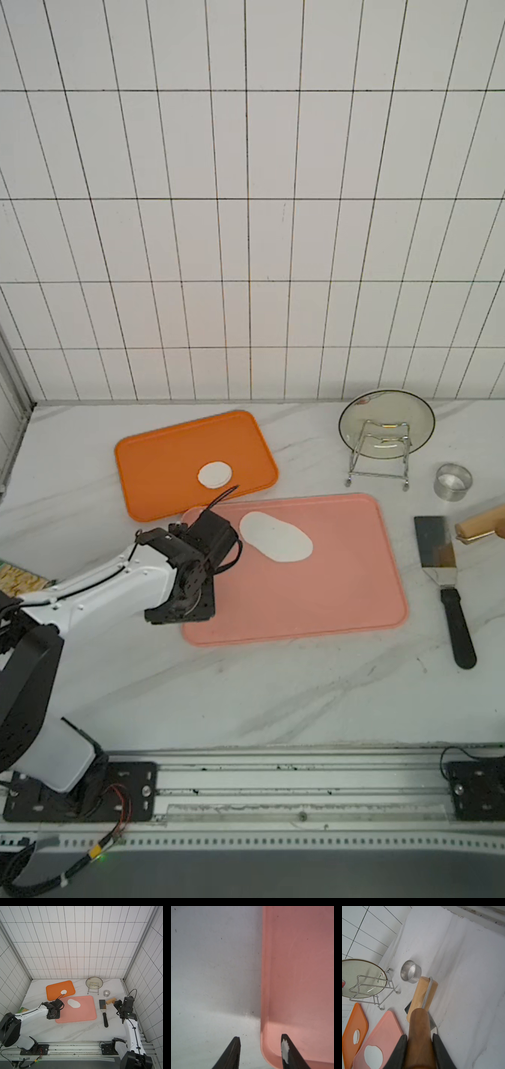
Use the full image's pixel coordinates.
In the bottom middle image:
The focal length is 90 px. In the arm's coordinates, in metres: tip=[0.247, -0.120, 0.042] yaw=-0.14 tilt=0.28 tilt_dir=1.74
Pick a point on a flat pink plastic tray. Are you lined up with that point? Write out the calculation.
Flat pink plastic tray: pixel (319, 976)
Spot straight below the gripper: (255, 1021)
Gap right in the image ≈ 0.071 m
Gap up in the image ≈ 0.058 m
Image right, in the arm's axes = (cos(yaw), sin(yaw)) = (cos(-0.14), sin(-0.14)) = (0.990, -0.140)
Image up, in the arm's axes = (-sin(yaw), cos(yaw)) = (0.140, 0.990)
Move = gap right × image right + gap up × image up = 0.071 × (0.990, -0.140) + 0.058 × (0.140, 0.990) = (0.078, 0.047) m
Goal = tip + move = (0.247, -0.120) + (0.078, 0.047) = (0.325, -0.073) m
Length of the move = √(0.078² + 0.047²) = 0.091 m
Lined up (within 0.02 m)? 0.091 ≥ 0.02, so no
